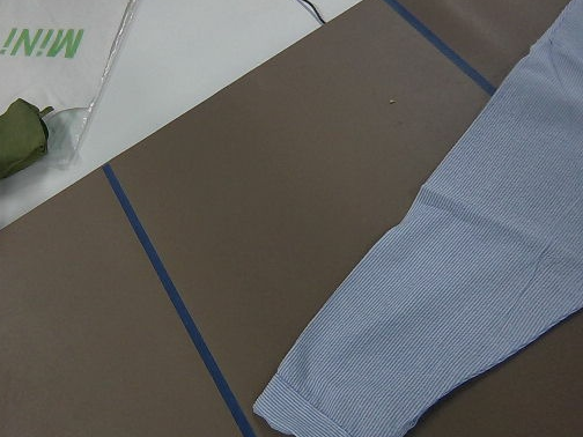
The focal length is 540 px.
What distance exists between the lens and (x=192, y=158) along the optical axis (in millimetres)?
621

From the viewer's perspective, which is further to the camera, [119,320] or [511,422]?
[119,320]

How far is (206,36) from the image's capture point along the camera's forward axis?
0.848 metres

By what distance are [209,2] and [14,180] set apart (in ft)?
1.362

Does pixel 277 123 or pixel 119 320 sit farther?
pixel 277 123

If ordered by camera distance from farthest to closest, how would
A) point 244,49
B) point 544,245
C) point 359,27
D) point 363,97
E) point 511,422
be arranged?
point 244,49
point 359,27
point 363,97
point 544,245
point 511,422

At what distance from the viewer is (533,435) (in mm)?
442

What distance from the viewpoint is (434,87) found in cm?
60.4

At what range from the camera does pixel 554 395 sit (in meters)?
0.452

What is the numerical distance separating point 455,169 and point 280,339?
0.245 m

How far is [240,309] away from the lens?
0.533 meters

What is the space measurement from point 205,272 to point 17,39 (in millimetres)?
642

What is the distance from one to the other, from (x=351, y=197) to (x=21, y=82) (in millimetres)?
628

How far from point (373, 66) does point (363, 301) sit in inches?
11.09

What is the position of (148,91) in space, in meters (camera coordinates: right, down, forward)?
(-0.218, -0.193, 0.821)

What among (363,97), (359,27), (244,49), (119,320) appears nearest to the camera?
(119,320)

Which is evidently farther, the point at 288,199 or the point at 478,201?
the point at 288,199

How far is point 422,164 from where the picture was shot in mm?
566

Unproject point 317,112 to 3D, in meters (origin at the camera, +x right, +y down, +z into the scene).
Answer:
(0.029, -0.120, 0.618)

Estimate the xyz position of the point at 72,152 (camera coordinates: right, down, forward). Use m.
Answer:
(-0.327, -0.099, 0.794)

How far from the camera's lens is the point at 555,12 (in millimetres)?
618

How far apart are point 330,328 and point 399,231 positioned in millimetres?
117

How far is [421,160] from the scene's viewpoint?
569mm
